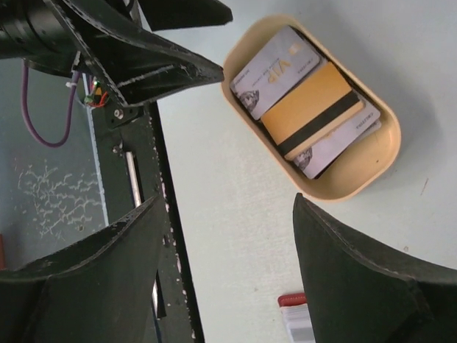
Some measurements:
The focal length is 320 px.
Q: How distant is the silvery VIP card at (286, 59) from the beige tray at (366, 159)? Use a full sentence.
A: The distance of the beige tray at (366, 159) from the silvery VIP card at (286, 59) is about 0.123 meters.
Q: Length of the silvery VIP card at (286, 59) (longest side)? Use a full sentence.
A: Judging from the image, the silvery VIP card at (286, 59) is about 0.087 meters long.
